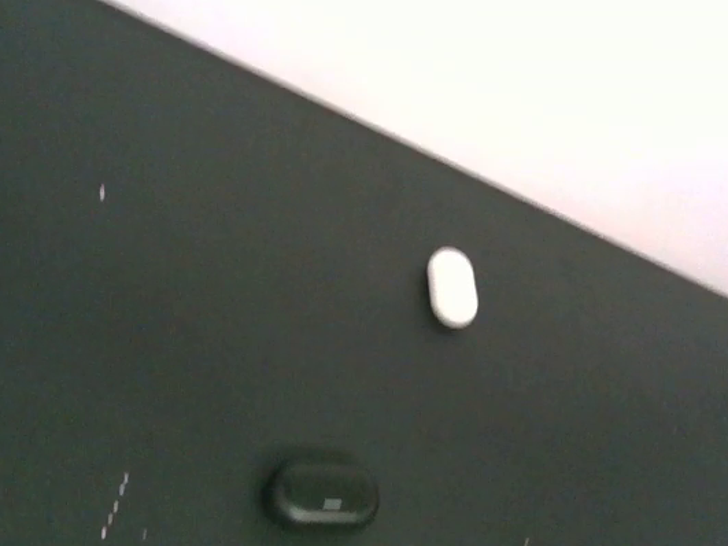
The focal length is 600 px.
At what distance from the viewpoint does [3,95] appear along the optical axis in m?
0.407

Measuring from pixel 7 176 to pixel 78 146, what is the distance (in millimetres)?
51

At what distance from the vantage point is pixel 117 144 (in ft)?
1.400

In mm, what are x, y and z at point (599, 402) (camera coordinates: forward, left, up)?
(504, -205, -113)

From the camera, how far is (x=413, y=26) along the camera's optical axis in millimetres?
520

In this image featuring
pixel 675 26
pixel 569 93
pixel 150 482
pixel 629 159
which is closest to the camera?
pixel 150 482

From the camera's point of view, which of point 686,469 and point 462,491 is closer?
point 462,491

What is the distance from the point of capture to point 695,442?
0.535 meters

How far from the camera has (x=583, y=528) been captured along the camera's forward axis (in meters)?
0.419

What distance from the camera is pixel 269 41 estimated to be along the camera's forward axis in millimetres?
545

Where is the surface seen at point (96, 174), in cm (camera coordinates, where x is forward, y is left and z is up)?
(40.4, 17.5, 6.5)

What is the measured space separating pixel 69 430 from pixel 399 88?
0.407 metres

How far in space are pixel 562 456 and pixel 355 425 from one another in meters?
0.177

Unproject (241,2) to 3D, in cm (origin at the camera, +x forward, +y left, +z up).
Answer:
(51.7, 10.4, 23.2)

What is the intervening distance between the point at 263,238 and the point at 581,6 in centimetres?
32.8

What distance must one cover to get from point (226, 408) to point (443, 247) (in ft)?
0.818

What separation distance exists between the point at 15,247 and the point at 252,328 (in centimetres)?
14.2

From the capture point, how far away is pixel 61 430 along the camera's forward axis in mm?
309

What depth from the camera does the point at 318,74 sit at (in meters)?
0.565

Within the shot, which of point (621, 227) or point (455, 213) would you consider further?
point (621, 227)

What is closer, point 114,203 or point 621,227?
point 114,203

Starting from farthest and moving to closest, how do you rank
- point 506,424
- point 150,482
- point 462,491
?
point 506,424
point 462,491
point 150,482

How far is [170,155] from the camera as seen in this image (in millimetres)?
442
